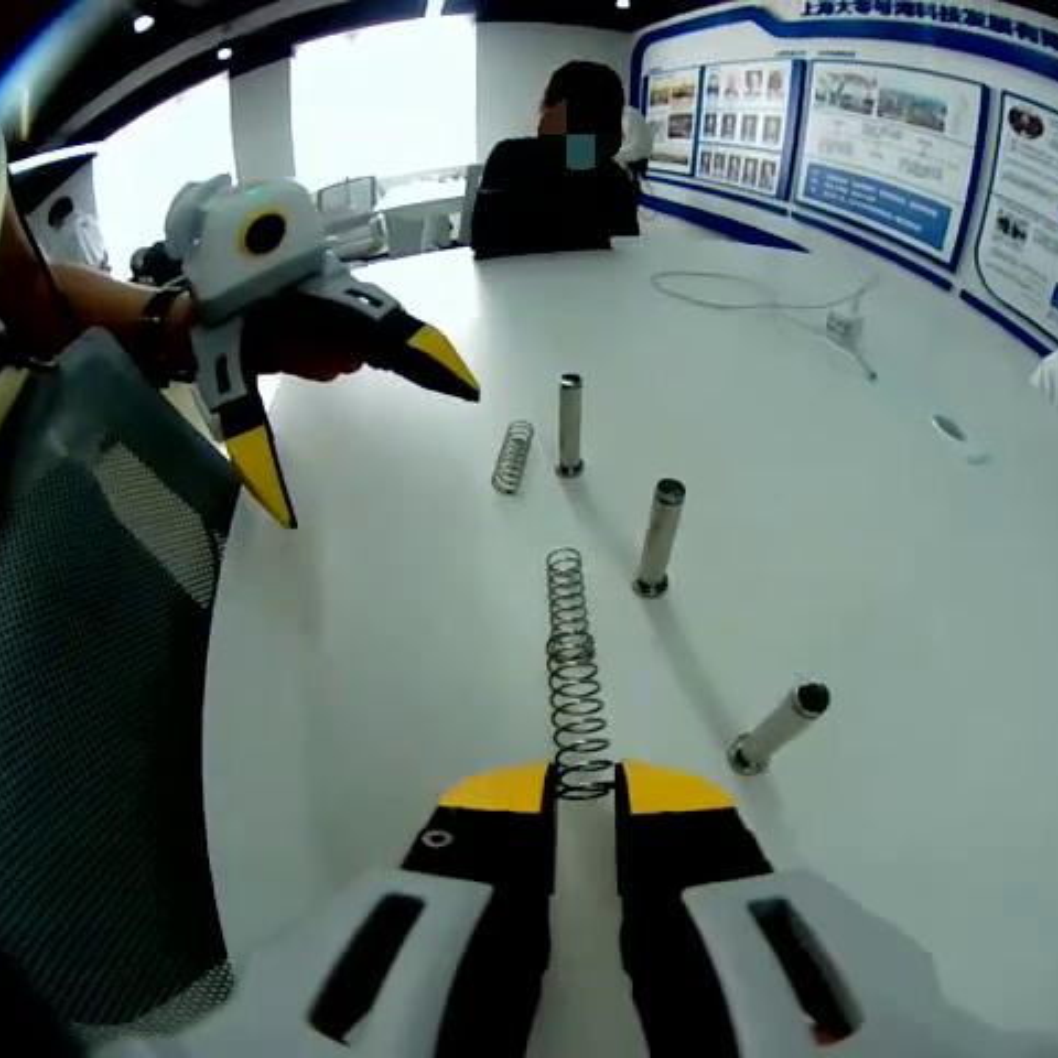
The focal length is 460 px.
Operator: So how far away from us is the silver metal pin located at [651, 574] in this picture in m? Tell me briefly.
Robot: 0.197 m, roughly.
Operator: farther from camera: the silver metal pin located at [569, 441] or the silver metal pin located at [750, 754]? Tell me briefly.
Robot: Farther: the silver metal pin located at [569, 441]
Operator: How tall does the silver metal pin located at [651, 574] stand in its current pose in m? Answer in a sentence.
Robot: It stands 0.058 m high.
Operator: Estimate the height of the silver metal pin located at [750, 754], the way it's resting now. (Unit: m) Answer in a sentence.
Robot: It stands 0.058 m high.
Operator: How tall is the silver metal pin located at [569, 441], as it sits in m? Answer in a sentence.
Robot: Its top is 0.058 m up.
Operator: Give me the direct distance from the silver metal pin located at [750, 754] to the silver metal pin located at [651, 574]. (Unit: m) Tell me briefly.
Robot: About 0.086 m, straight-line.
